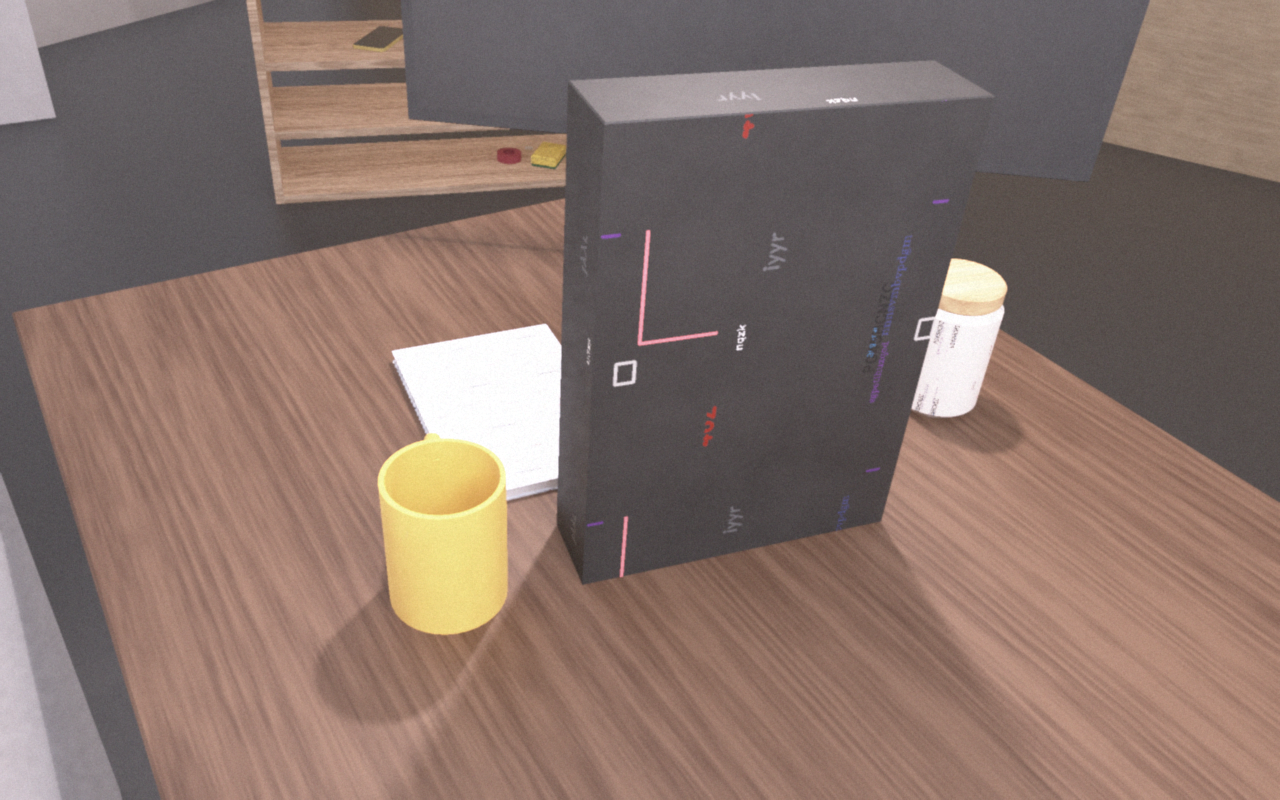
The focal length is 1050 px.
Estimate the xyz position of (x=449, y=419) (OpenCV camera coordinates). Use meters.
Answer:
(-0.134, 0.014, 0.740)

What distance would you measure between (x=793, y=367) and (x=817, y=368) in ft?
0.05

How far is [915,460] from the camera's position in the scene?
0.75 m

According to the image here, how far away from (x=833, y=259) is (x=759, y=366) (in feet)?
0.23

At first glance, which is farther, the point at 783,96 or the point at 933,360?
the point at 933,360

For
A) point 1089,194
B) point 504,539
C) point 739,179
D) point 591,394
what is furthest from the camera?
point 1089,194

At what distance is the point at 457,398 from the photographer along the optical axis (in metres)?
0.76

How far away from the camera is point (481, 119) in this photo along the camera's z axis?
90.3 cm

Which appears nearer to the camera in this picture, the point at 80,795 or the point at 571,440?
the point at 571,440

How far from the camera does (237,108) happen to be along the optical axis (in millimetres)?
2809

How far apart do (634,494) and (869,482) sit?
6.43 inches

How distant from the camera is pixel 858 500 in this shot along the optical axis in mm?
675

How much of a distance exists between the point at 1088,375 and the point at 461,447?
67.18 inches

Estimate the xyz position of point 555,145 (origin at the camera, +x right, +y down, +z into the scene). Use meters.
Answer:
(-0.212, -0.637, 2.628)

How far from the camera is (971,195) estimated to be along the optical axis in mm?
2661

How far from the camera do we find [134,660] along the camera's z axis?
565 millimetres

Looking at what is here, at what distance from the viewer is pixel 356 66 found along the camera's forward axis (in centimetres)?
224.4
